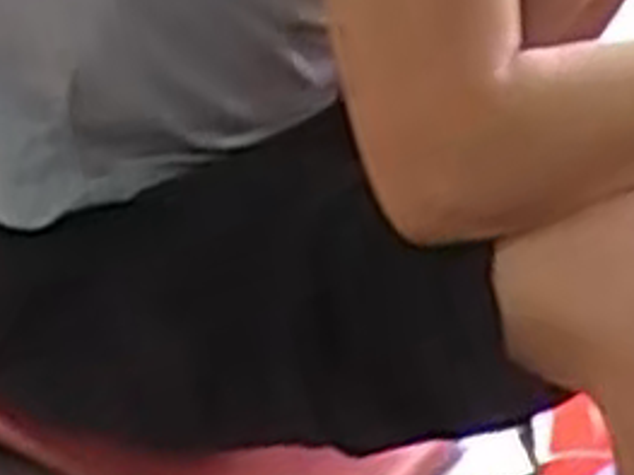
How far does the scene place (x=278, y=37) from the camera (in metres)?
0.71

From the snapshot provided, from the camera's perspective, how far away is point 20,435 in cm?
83.0

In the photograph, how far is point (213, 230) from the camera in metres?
0.74

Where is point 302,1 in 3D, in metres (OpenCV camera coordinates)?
(-0.007, -0.106, 0.694)

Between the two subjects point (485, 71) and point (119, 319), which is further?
point (119, 319)

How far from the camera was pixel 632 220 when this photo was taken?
587 millimetres

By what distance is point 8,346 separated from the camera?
2.666 ft

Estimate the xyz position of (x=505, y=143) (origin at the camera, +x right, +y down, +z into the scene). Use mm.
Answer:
(72, -36, 588)

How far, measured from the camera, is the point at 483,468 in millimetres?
996

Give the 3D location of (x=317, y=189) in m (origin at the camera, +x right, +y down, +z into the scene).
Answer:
(0.000, -0.022, 0.721)

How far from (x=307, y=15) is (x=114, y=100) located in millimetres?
105

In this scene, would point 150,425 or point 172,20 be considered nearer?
point 172,20

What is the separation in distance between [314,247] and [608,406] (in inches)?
6.83

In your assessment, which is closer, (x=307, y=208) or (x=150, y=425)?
(x=307, y=208)

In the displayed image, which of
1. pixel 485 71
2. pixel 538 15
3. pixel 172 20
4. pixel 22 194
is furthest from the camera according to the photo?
pixel 538 15

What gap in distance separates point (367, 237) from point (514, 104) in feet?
0.51

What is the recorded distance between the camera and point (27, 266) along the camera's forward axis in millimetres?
780

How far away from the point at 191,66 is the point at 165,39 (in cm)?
2.3

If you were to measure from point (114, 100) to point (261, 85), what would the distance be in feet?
0.23

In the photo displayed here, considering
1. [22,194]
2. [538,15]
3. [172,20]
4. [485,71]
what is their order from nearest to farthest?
1. [485,71]
2. [172,20]
3. [22,194]
4. [538,15]

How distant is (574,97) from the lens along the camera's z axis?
583 millimetres

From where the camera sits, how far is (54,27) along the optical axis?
0.70 m

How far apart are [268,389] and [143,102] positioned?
153 millimetres
